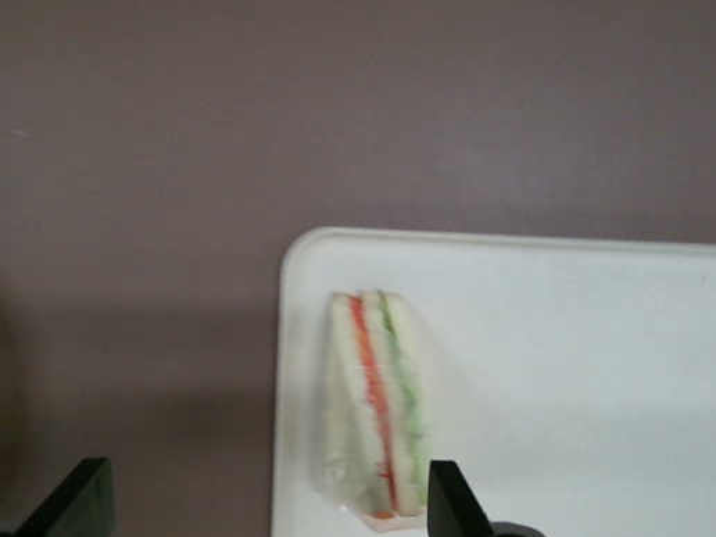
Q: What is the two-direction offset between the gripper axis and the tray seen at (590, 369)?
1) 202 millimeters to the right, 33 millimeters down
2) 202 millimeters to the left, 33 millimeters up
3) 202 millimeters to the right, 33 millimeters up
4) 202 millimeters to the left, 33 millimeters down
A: 1
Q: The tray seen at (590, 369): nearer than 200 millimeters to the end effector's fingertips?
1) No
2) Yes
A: 1
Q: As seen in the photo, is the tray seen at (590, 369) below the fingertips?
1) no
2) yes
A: 1
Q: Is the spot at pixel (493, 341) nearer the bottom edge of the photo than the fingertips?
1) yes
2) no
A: 2
